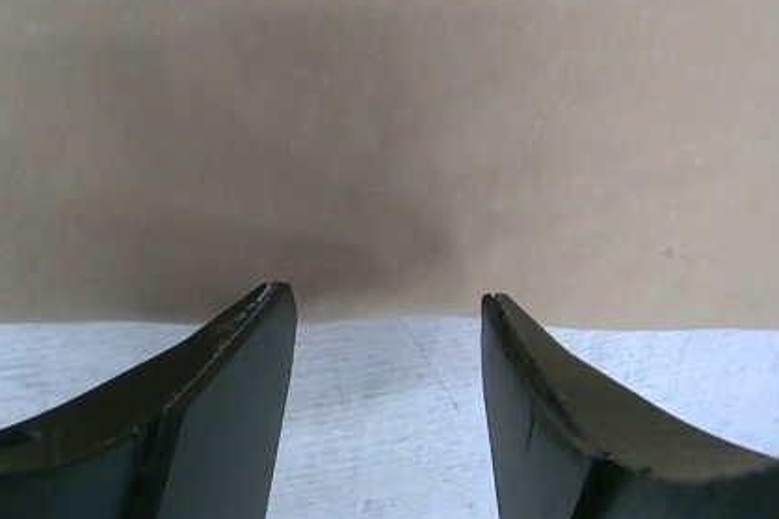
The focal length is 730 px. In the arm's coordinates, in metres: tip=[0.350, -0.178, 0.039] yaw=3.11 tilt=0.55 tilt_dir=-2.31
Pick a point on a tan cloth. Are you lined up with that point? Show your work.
Tan cloth: pixel (621, 47)
Going straight down, the gripper lands at: (345, 243)
Gap right in the image ≈ 0.069 m
Gap up in the image ≈ 0.040 m
Image right, in the arm's axes = (cos(yaw), sin(yaw)) = (cos(3.11), sin(3.11)) = (-1.000, 0.032)
Image up, in the arm's axes = (-sin(yaw), cos(yaw)) = (-0.032, -1.000)
Move = gap right × image right + gap up × image up = 0.069 × (-1.000, 0.032) + 0.040 × (-0.032, -1.000) = (-0.070, -0.038) m
Goal = tip + move = (0.350, -0.178) + (-0.070, -0.038) = (0.280, -0.216) m
Length of the move = √((-0.070)² + (-0.038)²) = 0.080 m
Lined up (within 0.02 m)? 0.080 ≥ 0.02, so no
